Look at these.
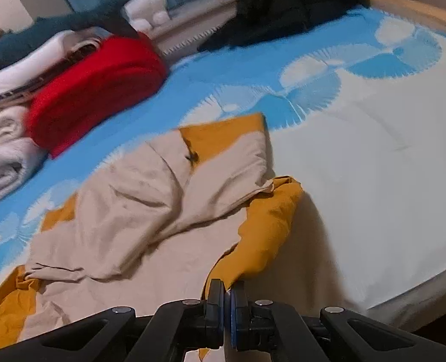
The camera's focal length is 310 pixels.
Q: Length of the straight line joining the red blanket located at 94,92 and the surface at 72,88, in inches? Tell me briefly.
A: About 3.4 in.
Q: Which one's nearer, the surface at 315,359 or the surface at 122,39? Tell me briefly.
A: Looks like the surface at 315,359.
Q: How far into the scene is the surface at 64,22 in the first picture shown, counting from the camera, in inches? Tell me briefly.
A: Maybe 42.2 in.
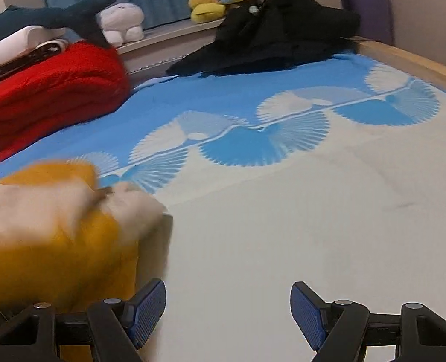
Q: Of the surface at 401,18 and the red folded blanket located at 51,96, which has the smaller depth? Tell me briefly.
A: That's the red folded blanket located at 51,96.
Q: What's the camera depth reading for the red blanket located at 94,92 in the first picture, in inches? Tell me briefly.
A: That's 41.1 in.
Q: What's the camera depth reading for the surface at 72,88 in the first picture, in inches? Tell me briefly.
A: Roughly 39.6 in from the viewpoint.
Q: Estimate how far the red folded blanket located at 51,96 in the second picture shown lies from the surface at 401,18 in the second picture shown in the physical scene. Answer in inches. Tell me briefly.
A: Around 55.0 in, point to point.
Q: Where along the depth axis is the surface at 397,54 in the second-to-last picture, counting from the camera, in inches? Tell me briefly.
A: About 24.9 in.
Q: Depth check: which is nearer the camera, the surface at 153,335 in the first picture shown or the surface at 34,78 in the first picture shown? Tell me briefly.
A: That's the surface at 153,335 in the first picture shown.
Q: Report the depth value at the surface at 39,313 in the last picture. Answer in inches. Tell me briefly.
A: Approximately 3.0 in.
